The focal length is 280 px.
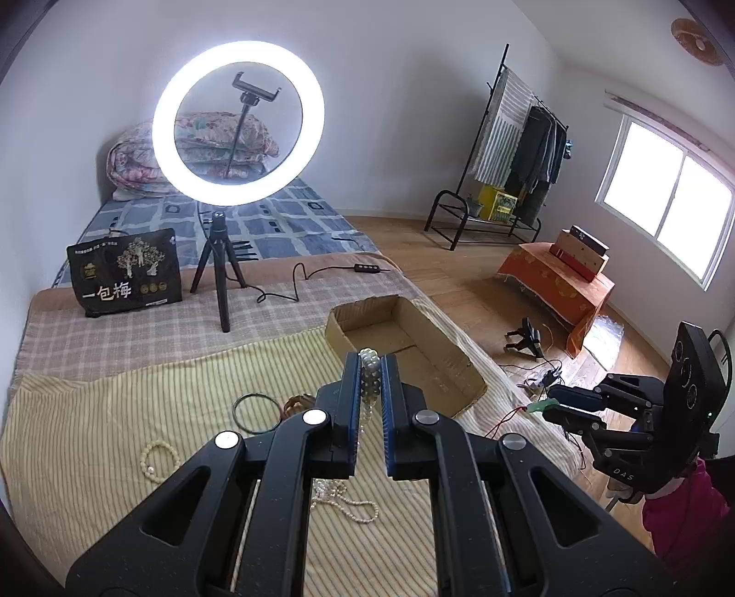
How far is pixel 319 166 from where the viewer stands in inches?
65.16

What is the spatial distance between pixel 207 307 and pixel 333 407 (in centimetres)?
48.7

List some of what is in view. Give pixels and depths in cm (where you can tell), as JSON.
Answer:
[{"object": "cardboard box", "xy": [404, 349], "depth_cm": 52.0}, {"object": "striped cloth", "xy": [115, 413]}, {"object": "ring light", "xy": [239, 122]}]

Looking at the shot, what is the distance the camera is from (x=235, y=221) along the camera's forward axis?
2.734 ft

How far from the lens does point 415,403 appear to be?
88mm

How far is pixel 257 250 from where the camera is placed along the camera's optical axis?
2.332 feet

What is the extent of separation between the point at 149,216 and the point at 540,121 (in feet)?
8.551

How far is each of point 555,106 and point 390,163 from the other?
2438mm

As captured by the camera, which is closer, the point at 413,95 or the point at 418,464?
the point at 418,464

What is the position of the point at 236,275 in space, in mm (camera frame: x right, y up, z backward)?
(-262, 29, -520)

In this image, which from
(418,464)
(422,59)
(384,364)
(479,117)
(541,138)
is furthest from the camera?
(479,117)

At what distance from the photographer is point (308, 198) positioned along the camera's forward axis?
3.858 feet

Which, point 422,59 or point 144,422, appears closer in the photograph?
point 144,422

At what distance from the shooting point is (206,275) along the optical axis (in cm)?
54.5

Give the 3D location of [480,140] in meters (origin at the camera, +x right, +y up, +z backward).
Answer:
(0.788, 1.053, -1.687)

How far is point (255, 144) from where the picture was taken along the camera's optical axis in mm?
929

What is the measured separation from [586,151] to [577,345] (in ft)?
8.012

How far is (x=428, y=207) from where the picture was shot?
233.0 centimetres
